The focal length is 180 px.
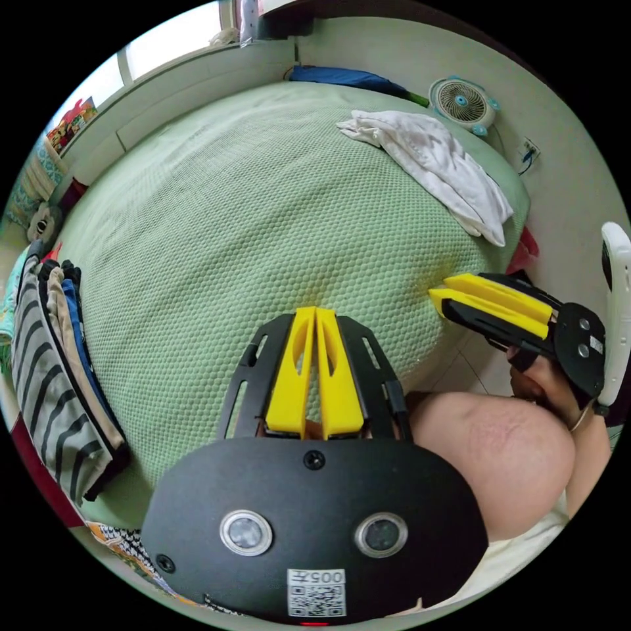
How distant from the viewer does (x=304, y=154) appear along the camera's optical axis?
237mm

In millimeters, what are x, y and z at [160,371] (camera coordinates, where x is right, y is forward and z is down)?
(-189, 170, 60)

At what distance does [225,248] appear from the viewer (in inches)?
8.01

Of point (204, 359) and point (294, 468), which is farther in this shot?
point (204, 359)

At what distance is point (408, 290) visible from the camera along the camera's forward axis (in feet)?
0.609

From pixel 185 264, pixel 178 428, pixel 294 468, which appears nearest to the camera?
pixel 294 468

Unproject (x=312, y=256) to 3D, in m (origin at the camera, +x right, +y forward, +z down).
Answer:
(-0.005, 0.196, -0.072)

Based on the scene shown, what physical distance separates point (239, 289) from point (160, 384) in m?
0.153

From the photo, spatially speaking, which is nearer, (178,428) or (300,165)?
(178,428)

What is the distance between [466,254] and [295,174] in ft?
0.894

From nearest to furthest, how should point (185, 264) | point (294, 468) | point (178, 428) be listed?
point (294, 468) < point (178, 428) < point (185, 264)

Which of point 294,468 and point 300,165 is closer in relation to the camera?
point 294,468

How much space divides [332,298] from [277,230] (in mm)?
111

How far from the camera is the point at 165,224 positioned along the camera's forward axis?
8.53 inches

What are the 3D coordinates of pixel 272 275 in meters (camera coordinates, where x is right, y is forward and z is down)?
(-0.049, 0.193, -0.050)

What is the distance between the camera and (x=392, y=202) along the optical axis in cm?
21.0

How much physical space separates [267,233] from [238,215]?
5.8cm

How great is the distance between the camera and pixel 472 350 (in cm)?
73.3

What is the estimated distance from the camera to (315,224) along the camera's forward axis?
0.675 ft

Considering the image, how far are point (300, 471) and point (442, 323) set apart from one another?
0.206 metres

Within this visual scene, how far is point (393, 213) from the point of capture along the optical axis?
0.205 metres

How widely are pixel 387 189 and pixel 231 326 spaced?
27.6 centimetres

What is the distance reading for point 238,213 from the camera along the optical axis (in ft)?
0.704
